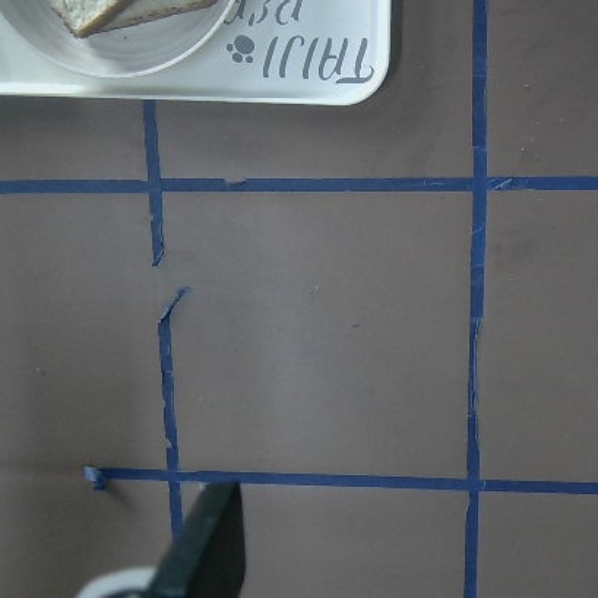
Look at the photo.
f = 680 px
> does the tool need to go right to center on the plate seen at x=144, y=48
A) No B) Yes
A) No
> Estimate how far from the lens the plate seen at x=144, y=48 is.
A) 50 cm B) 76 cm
A) 50 cm
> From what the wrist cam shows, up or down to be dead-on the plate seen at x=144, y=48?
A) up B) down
A) up
